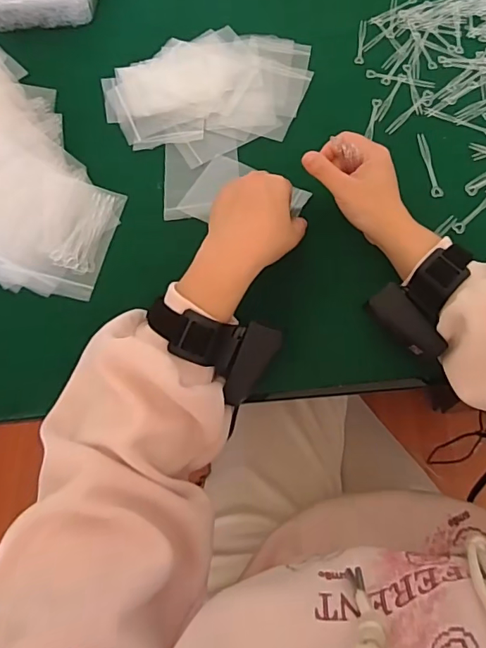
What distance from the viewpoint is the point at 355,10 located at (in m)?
0.558

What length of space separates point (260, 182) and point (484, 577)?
1.044 feet

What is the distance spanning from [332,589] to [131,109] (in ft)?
1.622

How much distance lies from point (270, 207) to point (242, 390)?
0.154m

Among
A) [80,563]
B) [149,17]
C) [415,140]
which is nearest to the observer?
[80,563]

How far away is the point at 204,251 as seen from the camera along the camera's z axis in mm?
395

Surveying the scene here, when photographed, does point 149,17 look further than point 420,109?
Yes

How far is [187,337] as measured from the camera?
1.246 feet

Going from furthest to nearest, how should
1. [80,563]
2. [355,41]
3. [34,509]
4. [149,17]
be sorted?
[149,17]
[355,41]
[34,509]
[80,563]

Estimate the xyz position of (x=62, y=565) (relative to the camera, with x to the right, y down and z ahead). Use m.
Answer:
(-0.097, 0.128, 0.328)

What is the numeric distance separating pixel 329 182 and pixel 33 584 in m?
0.345

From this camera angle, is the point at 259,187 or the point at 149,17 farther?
the point at 149,17

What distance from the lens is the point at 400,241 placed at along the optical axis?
39.9 centimetres

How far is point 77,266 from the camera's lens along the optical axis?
0.486m

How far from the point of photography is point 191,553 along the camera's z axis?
0.406m

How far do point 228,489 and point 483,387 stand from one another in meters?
0.293

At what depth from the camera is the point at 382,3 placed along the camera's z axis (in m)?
0.556

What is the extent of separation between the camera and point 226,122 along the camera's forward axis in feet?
1.720

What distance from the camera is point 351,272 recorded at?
20.41 inches

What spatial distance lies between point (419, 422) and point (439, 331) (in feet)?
2.328

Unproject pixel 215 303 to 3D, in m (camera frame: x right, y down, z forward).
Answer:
(-0.017, -0.023, 0.381)

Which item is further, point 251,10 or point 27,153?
point 251,10

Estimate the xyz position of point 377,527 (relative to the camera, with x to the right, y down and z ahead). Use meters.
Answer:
(0.128, 0.173, 0.464)
